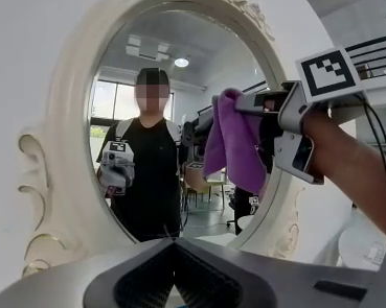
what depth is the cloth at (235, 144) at Maybe 26.5 cm.
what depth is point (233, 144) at Maybe 26.7 cm.
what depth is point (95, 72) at Maybe 18.1 cm.
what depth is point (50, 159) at Maybe 13.9 cm.
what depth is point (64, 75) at Maybe 14.5 cm.
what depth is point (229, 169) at Maybe 27.3 cm.
